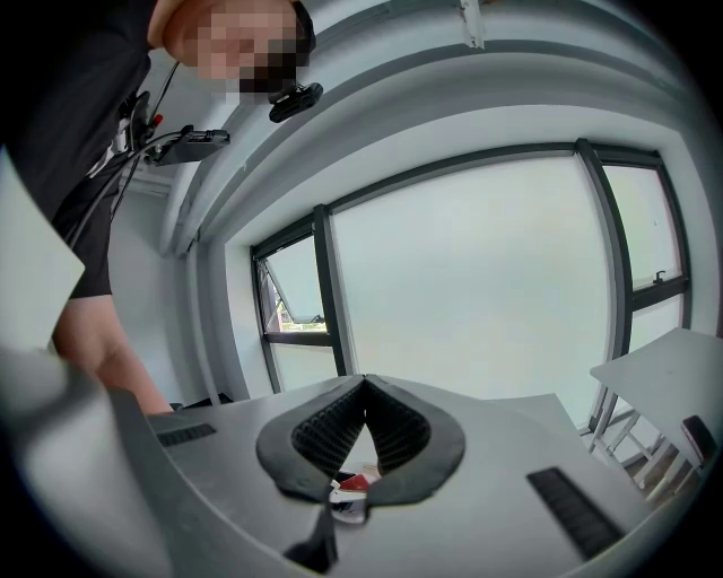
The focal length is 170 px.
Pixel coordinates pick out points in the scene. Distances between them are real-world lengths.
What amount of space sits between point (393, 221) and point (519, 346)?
3.053 ft

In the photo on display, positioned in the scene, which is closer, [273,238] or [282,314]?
[273,238]

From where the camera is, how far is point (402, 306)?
91.6cm

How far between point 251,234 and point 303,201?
0.589 meters

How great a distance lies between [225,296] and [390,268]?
54.22 inches

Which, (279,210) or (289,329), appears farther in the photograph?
(289,329)

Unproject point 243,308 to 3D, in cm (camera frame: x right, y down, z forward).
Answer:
(-105.5, 16.0, 130.0)

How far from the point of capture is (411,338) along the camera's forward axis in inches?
35.59

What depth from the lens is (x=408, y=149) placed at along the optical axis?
24.27 inches

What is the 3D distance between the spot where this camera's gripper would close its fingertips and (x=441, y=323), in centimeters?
83.6

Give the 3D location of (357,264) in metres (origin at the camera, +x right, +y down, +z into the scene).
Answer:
(-0.043, -0.156, 1.022)

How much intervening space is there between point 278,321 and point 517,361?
1845 mm

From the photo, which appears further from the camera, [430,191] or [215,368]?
[215,368]

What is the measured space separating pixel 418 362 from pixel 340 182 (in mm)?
1074

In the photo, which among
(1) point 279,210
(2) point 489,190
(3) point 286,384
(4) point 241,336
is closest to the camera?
(2) point 489,190

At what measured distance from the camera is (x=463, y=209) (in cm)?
73.9

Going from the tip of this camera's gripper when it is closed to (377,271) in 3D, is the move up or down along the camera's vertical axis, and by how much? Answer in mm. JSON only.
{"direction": "up", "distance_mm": 161}

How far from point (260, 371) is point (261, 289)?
762 mm

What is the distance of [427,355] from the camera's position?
870mm

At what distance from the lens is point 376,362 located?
3.315 feet

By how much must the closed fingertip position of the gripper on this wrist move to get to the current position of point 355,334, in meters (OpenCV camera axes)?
(-0.053, 0.230, 0.958)

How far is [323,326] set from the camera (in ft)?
4.602

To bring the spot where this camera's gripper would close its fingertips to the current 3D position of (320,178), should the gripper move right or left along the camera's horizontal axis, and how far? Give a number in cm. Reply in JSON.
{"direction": "left", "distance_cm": 21.5}

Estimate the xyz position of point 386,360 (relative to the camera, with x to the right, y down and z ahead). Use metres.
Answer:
(0.134, 0.424, 0.978)

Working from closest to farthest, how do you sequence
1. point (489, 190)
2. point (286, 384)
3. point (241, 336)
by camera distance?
point (489, 190) < point (241, 336) < point (286, 384)

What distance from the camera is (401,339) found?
3.054 feet

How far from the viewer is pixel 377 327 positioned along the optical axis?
3.252 feet
